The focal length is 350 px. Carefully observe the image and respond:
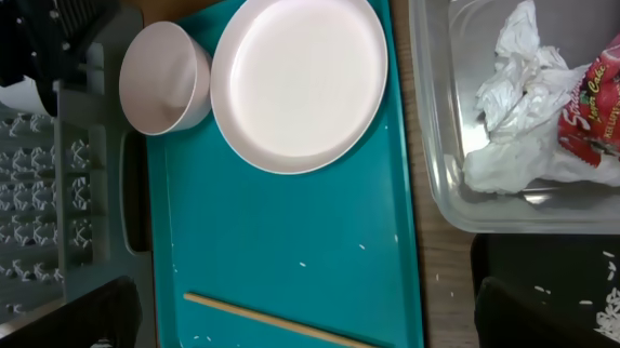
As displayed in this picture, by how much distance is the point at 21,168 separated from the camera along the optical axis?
0.530 meters

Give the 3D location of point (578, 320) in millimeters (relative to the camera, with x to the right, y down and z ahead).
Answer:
(190, 104, 250)

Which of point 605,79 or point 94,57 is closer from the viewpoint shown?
point 605,79

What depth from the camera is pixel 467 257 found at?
28.1 centimetres

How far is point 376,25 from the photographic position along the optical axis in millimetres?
298

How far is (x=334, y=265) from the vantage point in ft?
1.081

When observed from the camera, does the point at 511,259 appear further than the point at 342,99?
No

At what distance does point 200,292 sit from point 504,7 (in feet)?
1.326

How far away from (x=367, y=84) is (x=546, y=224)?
7.21 inches

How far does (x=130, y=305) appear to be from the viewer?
9.1cm

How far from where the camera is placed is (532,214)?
258mm

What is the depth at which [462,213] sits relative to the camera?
7.70 inches

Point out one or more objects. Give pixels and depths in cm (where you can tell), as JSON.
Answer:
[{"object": "crumpled white paper napkin", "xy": [515, 93], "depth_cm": 21.4}, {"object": "clear rectangular plastic tub", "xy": [438, 136]}, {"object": "red crinkled snack wrapper", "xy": [612, 103], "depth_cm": 20.8}]

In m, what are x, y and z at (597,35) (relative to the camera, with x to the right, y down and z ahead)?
(0.198, -0.096, 0.240)

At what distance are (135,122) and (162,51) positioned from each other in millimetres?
88

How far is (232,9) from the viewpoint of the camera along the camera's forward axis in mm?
377

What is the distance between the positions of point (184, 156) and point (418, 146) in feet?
0.873

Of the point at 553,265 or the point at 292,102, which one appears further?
the point at 292,102
